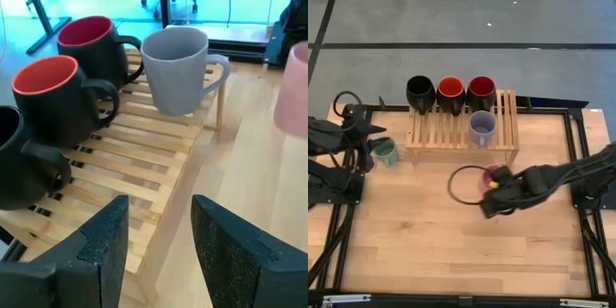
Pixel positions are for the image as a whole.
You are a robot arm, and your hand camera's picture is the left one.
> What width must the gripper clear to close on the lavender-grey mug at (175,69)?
9.6 centimetres
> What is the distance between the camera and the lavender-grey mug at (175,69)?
34.5 centimetres
